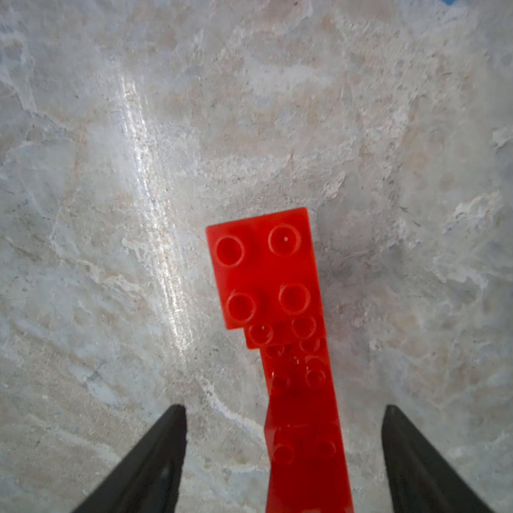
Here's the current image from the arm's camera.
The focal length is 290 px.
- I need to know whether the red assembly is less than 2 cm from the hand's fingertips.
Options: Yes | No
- No
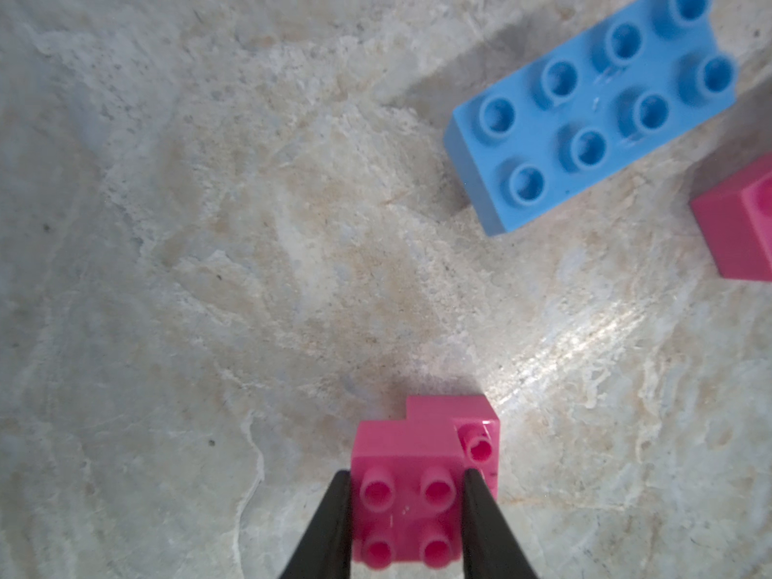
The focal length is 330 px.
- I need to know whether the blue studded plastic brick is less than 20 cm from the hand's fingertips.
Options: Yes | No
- Yes
